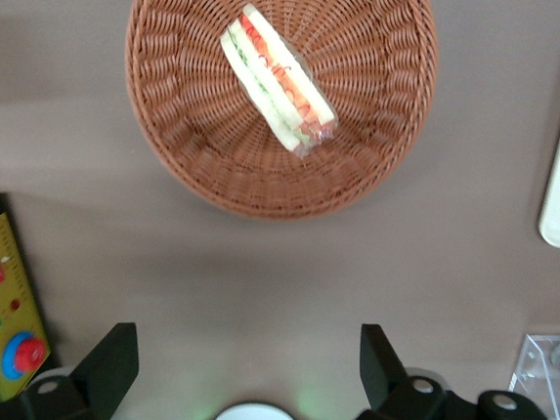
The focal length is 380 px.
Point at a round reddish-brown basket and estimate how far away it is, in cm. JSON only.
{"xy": [190, 153], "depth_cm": 41.3}
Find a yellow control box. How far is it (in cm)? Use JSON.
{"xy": [3, 300], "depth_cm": 46.5}
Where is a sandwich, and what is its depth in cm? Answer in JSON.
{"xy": [278, 79], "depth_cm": 32.0}
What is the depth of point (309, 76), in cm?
31.6
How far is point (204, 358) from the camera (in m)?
0.578
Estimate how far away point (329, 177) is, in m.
0.425
